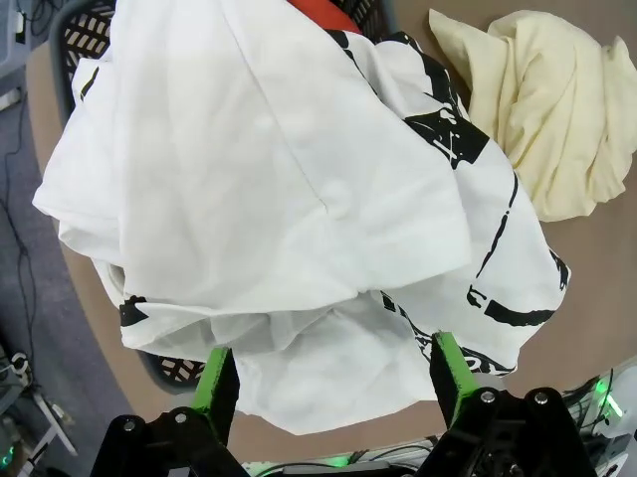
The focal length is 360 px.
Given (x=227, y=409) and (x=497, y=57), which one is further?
(x=497, y=57)

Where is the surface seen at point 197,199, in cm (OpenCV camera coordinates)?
(-3.9, -1.3, 11.3)

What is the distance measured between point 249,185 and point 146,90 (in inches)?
2.02

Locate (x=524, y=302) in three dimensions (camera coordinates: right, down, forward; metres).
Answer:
(0.089, 0.027, 0.135)

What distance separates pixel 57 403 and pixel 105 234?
2150mm

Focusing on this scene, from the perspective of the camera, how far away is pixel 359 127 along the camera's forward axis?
0.109 metres

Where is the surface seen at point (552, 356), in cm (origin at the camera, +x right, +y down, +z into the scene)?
(32.8, 16.2, 40.5)

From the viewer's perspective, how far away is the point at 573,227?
0.348m

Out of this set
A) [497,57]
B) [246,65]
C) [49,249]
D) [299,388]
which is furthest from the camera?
[49,249]

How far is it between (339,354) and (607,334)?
0.475m

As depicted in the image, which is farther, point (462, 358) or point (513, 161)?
point (513, 161)

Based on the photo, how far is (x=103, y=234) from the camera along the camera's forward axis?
0.442 feet

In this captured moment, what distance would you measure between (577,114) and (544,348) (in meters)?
0.307

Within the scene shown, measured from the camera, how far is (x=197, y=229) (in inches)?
4.57

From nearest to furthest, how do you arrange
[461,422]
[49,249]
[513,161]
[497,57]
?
1. [461,422]
2. [497,57]
3. [513,161]
4. [49,249]

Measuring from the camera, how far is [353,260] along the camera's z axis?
0.370 feet

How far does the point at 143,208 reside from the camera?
0.385ft

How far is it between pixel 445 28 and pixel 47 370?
210.6 cm

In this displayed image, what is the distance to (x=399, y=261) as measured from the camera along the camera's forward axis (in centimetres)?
11.4

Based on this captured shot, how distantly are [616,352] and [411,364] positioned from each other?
1.621ft

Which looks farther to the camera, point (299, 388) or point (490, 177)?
point (299, 388)

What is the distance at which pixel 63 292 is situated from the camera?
4.235ft

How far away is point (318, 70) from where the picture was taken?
0.107 metres
